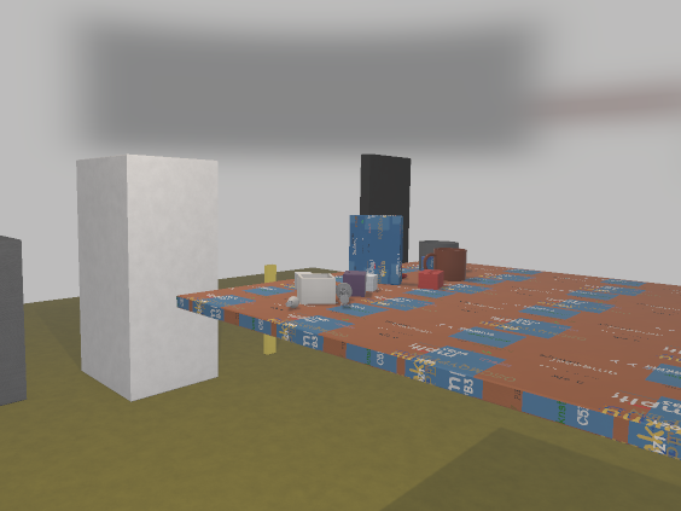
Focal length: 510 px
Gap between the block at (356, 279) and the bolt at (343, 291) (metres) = 0.025
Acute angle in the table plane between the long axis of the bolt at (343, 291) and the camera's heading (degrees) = 1
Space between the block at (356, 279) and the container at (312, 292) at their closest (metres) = 0.039
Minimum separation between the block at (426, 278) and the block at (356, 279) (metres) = 0.160
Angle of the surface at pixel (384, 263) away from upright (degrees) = 0
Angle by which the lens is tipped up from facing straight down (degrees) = 84
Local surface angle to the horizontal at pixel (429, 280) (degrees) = 89
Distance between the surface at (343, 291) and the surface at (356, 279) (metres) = 0.101
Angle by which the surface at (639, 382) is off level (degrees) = 0
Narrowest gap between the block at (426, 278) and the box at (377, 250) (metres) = 0.056
